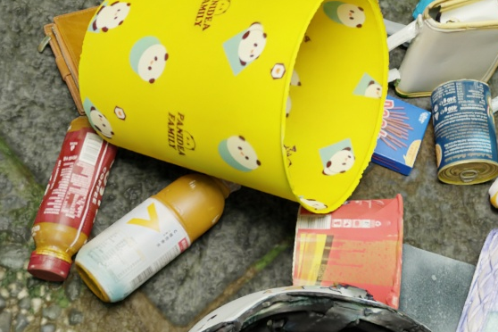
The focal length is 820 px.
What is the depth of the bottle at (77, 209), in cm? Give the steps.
Edges: (92, 129), (38, 278)
True size: about 16.9 cm
Size in pixels = sqrt((92 - 38)^2 + (278 - 129)^2) = 158 px
Distance from the camera = focal length * true size / size in pixels = 820 * 16.9 / 158 = 87.7 cm
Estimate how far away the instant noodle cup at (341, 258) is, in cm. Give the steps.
Edges: (397, 195), (397, 308)
True size: about 12.0 cm
Size in pixels = 308 - 195 = 113 px
Distance from the camera = focal length * true size / size in pixels = 820 * 12.0 / 113 = 87.1 cm
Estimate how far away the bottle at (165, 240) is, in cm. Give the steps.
Edges: (88, 287), (222, 180)
True size: about 18.2 cm
Size in pixels = sqrt((222 - 88)^2 + (287 - 180)^2) = 171 px
Distance from the camera = focal length * true size / size in pixels = 820 * 18.2 / 171 = 87.3 cm
